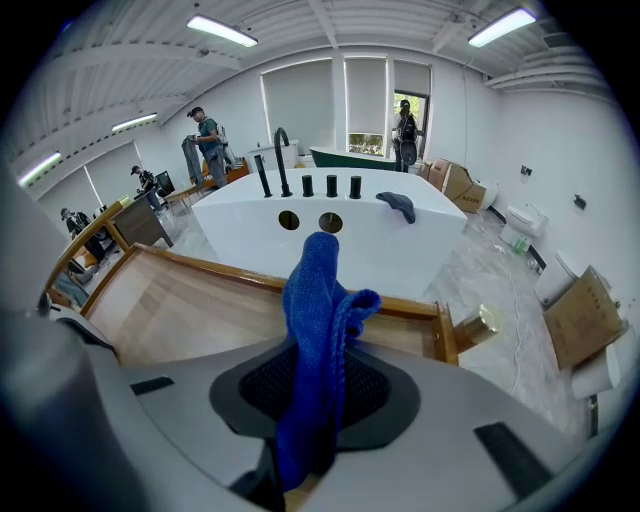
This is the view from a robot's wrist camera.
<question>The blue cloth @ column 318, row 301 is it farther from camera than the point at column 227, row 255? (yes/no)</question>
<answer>No.</answer>
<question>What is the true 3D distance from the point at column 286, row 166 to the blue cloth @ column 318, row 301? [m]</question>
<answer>approx 3.369 m</answer>
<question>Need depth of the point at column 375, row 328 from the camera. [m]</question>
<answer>0.115 m from the camera.</answer>
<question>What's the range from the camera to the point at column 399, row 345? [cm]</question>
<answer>Around 10.3 cm.</answer>
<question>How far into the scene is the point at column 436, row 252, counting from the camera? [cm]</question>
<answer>That's 60.4 cm.</answer>
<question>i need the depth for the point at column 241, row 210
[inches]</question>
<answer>27.9 in.</answer>
